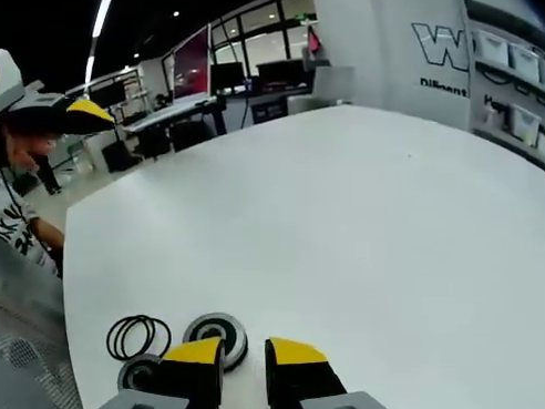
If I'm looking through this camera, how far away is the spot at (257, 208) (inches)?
~11 inches
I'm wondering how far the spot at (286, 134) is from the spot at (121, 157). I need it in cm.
~326 centimeters
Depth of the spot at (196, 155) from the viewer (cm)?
~52 centimeters
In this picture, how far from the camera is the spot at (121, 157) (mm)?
~2902 millimeters
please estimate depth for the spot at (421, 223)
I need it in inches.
~9 inches
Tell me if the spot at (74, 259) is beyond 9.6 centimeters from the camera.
yes
